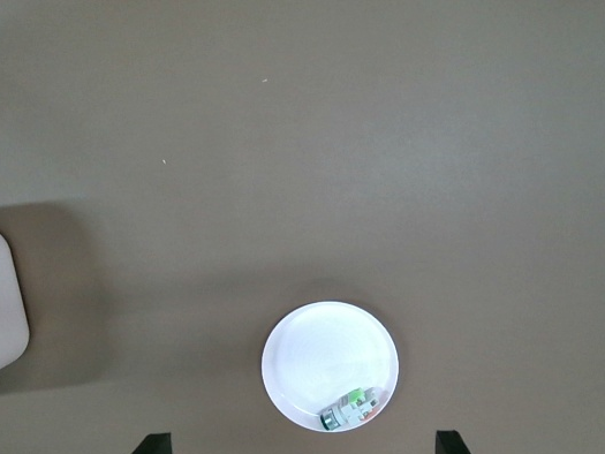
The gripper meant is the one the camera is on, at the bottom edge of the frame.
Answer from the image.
**Hey, is the hand aimed at the white plate at x=329, y=350 to within about 4.3 centimetres?**
No.

**How much further along its pointing direction must the tool tip go to reach the level of the white plate at x=329, y=350 in cm? Don't use digits.**
Forty-four centimetres.

